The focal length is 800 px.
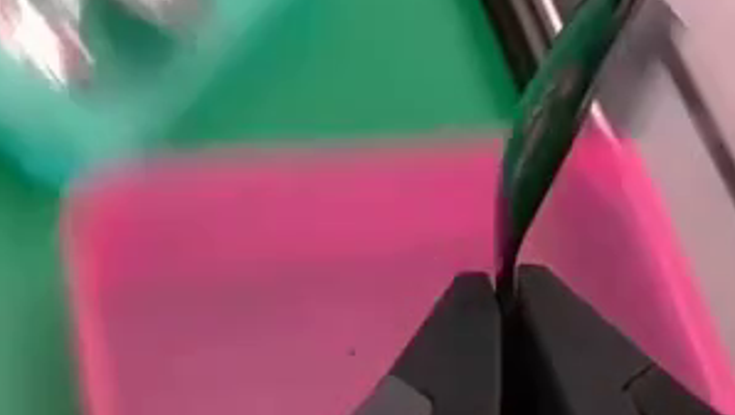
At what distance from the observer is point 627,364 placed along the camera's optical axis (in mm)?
76

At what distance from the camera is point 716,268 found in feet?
5.063

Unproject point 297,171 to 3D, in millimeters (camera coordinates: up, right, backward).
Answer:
(10, -19, -226)

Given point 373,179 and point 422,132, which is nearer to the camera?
point 373,179

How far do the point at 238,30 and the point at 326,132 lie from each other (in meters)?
0.051

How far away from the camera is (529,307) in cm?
9.0

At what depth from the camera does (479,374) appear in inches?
2.92

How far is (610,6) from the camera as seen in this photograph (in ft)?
0.322

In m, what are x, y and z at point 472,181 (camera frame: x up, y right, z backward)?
(0.009, 0.036, -0.274)

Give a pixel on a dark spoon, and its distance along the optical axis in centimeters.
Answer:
(590, 45), 9.9 centimeters

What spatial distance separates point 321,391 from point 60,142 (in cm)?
11.1

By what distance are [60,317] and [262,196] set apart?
0.234 feet

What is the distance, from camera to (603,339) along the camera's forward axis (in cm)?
8.2

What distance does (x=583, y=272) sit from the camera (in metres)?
0.302

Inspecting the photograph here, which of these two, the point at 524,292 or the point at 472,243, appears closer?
the point at 524,292

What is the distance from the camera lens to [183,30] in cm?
29.5

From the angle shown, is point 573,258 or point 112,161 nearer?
point 112,161

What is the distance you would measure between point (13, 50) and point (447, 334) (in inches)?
8.24
